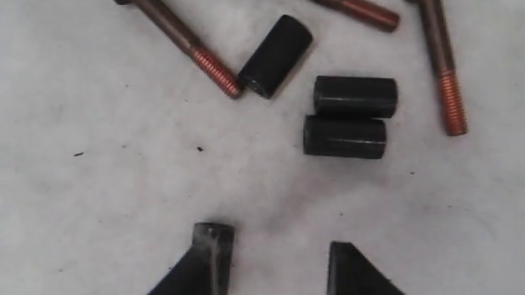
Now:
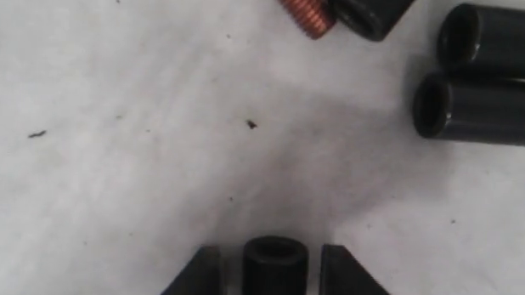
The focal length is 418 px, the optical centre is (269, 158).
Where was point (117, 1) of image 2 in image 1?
[126, 85]
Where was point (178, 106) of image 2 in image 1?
[158, 140]
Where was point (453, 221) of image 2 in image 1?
[341, 214]
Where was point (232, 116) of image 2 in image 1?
[189, 145]
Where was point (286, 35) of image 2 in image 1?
[219, 98]
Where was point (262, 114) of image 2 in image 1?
[207, 143]
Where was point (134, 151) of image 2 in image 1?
[132, 166]
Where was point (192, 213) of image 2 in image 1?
[166, 204]
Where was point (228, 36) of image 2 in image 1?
[186, 100]
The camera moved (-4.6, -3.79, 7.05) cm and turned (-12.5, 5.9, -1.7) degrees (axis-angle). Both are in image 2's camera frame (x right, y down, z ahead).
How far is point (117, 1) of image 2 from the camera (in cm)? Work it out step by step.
In image 1: (126, 85)
Lens distortion: small
Corrected for the turn = (126, 85) rotated by (12.5, -5.9, 1.7) degrees = (68, -26)
Parallax in x = 68 − 117 = -49 px
Pixels from centre = 68 − 269 = -201 px
Depth = (focal length × move right − pixels from centre × move ahead) / parallax = (418 × (-4.6) − (-201) × 7.05) / (-49) = (-1922.8 − (-1417.05)) / (-49) = -505.75 / (-49) = 10.3 cm
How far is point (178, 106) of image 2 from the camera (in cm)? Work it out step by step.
In image 1: (158, 140)
Lens distortion: small
Corrected for the turn = (158, 140) rotated by (12.5, -5.9, 1.7) degrees = (107, 40)
Parallax in x = 107 − 178 = -71 px
Pixels from centre = 107 − 269 = -162 px
Depth = (focal length × move right − pixels from centre × move ahead) / parallax = (418 × (-4.6) − (-162) × 7.05) / (-71) = (-1922.8 − (-1142.1)) / (-71) = -780.7 / (-71) = 11.0 cm
